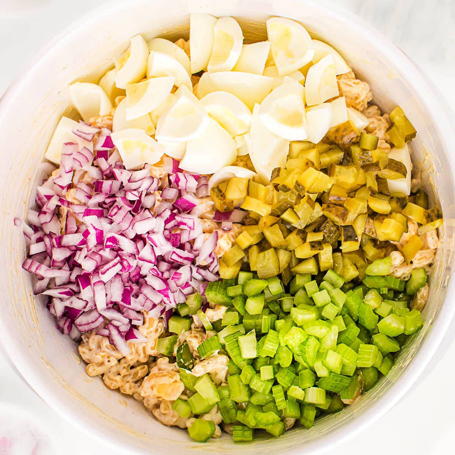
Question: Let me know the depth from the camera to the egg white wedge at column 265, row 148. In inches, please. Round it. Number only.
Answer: 14

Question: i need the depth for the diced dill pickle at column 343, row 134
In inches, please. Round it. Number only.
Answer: 14

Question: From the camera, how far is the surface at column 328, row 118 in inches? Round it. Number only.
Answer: 14

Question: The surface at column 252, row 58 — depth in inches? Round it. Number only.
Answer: 14

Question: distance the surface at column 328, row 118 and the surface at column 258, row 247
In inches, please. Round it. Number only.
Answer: 3

